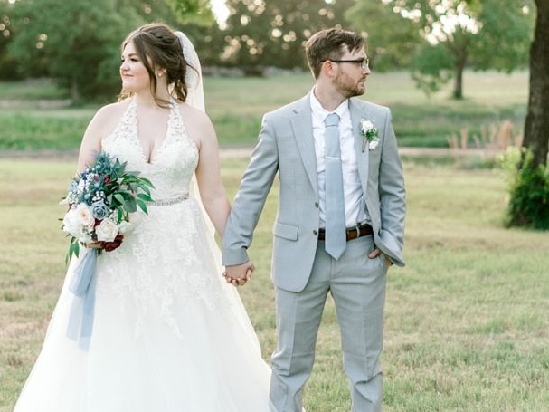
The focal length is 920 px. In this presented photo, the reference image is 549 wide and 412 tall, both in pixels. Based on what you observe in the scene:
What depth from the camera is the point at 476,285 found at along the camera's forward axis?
31.5ft

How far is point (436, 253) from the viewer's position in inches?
462

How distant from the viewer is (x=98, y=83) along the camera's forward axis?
52736mm

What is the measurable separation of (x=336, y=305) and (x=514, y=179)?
10.8 m

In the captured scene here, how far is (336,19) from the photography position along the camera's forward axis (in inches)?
3025

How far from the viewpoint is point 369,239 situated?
4646mm

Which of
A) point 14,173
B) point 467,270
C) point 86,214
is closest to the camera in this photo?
point 86,214

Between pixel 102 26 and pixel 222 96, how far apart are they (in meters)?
8.22

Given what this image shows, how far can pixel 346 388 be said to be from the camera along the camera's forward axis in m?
6.11

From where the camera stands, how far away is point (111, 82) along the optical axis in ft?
170

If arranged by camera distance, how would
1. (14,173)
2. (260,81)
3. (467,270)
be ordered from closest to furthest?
(467,270)
(14,173)
(260,81)

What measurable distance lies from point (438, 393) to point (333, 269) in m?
1.76

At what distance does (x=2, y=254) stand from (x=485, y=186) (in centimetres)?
1243

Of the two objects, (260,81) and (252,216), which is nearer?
(252,216)

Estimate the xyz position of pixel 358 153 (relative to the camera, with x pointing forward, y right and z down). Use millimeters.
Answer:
(4599, 417, -261)

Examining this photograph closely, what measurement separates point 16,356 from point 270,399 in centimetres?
265

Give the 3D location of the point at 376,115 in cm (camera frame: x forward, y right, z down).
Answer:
(465, 51, -45)

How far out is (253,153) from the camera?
15.4 ft

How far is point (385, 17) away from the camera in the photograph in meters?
46.9

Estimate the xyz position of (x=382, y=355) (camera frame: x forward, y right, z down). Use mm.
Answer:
(6972, 808, 1123)

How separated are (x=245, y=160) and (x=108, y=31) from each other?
24.0 metres

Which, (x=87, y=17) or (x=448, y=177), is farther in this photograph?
(x=87, y=17)
